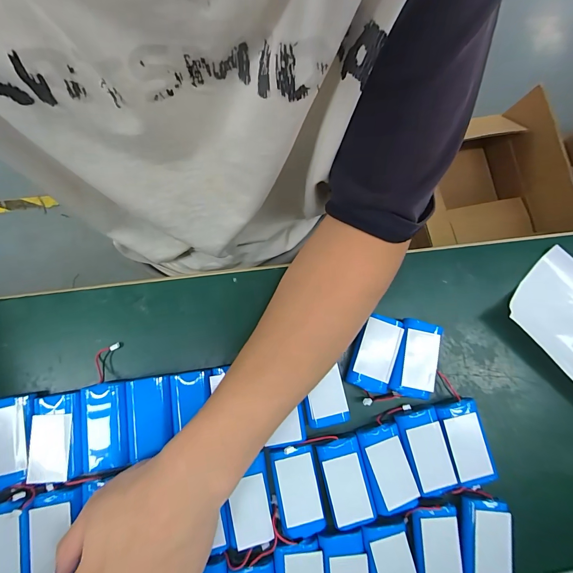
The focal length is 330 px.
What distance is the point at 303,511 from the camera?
267 mm

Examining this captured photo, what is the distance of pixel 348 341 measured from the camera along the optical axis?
26.0cm

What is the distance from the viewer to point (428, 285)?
333 millimetres

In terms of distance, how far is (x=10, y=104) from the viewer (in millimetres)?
209

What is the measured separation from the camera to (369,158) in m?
0.233

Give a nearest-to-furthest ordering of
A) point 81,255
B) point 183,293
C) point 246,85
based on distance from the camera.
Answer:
point 246,85 < point 183,293 < point 81,255

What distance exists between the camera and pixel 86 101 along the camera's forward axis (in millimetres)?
215

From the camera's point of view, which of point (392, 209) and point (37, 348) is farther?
point (37, 348)

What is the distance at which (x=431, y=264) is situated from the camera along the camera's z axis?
33.9 centimetres

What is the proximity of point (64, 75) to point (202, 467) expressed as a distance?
258mm

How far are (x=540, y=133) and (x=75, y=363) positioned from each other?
3.216ft

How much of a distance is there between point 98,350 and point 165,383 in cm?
7.1

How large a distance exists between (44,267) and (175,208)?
903 millimetres

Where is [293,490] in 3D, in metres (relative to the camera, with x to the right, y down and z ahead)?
(0.006, 0.166, 0.270)

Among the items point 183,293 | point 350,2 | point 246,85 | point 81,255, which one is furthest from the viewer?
point 81,255

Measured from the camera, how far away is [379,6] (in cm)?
17.8

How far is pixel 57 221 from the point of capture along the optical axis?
1.012 metres

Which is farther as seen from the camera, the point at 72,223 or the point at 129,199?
the point at 72,223

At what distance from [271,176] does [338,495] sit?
0.274 meters

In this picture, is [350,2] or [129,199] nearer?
[350,2]

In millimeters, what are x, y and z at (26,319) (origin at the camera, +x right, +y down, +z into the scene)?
(-238, 30, 304)

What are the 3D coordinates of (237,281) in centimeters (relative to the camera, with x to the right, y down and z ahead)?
(-4.7, -0.5, 31.8)

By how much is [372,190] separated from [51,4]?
8.06 inches
